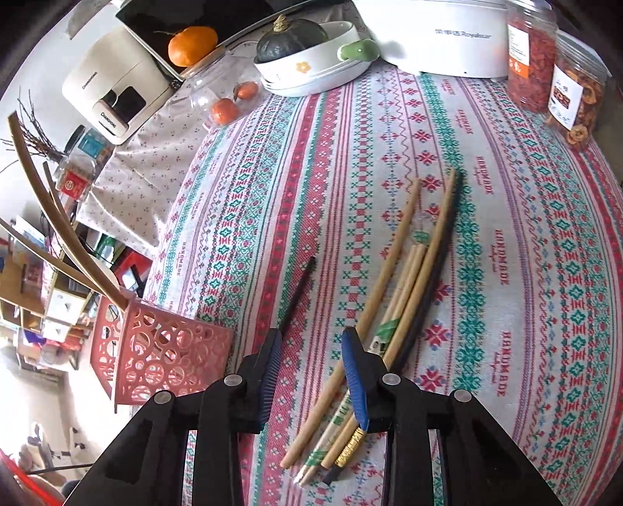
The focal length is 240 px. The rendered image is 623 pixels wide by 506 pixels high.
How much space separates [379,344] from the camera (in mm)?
135

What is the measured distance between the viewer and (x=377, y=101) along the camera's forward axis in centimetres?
20.8

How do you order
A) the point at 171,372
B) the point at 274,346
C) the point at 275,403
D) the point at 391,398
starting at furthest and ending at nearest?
the point at 275,403 → the point at 171,372 → the point at 274,346 → the point at 391,398

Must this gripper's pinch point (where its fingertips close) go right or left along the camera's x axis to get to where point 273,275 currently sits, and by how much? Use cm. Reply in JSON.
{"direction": "left", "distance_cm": 3.2}

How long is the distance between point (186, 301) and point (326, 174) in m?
0.19

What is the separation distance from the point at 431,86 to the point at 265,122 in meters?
0.22

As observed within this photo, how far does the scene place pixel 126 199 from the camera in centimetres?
49.5

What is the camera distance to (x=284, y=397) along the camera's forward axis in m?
0.15

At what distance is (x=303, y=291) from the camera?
6.88 inches

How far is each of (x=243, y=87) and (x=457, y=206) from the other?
1.244 feet

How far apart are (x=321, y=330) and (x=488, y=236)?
0.13 metres

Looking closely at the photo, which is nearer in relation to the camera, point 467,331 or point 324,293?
point 467,331

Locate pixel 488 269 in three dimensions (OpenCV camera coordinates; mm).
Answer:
(113, -3, 125)

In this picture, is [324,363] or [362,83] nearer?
[324,363]

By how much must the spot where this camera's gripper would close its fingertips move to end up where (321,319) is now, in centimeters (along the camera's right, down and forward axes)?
(0.4, -0.5, 3.3)

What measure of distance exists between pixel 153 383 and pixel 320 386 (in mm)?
110

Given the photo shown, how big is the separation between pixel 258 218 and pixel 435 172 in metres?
0.16

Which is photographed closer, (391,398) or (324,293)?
(391,398)

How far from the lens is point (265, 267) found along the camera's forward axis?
0.642ft

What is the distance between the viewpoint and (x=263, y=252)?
0.661ft

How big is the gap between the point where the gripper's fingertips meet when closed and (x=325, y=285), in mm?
49

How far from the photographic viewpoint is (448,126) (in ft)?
0.54

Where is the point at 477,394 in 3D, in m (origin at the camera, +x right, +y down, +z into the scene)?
(0.097, 0.071, 0.104)

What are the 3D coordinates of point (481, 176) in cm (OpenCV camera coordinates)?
(13.2, -7.6, 14.2)

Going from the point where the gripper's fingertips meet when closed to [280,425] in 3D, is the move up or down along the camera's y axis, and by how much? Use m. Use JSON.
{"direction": "down", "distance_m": 0.072}

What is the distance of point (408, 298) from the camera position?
140 millimetres

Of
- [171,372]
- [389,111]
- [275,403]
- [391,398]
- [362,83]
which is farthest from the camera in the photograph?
[362,83]
